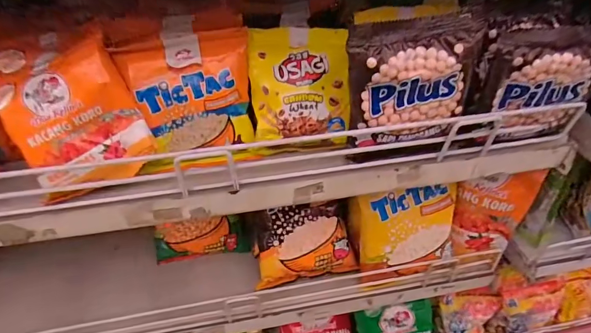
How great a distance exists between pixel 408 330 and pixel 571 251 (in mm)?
253

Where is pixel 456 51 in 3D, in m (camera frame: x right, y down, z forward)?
(0.115, -0.082, 0.280)

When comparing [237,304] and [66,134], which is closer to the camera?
[66,134]

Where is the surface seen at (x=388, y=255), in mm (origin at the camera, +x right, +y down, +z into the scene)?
(106, 102, 439)

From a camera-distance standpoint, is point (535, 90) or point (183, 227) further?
point (183, 227)

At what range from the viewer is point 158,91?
30.5 cm

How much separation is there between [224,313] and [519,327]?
1.564ft

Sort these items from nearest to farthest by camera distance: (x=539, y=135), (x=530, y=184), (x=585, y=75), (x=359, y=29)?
(x=359, y=29) → (x=585, y=75) → (x=539, y=135) → (x=530, y=184)

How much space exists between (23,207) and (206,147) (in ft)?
0.474

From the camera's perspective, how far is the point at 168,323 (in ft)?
1.425

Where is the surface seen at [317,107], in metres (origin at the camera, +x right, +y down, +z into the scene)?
(0.018, -0.048, 0.321)

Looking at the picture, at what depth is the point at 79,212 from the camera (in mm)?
306

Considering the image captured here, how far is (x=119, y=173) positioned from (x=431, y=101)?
248 mm

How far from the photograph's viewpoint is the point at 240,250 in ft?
1.613

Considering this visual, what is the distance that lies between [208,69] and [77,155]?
0.117 meters

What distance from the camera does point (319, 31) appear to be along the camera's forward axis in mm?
320

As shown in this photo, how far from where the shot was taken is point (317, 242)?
455 millimetres

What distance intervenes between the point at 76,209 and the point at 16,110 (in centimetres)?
8.3

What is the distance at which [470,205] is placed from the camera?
0.446 m

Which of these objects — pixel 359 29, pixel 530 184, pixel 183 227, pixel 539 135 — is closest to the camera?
pixel 359 29

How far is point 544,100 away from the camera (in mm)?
311

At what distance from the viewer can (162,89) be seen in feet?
1.000

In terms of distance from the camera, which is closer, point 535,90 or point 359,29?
point 359,29
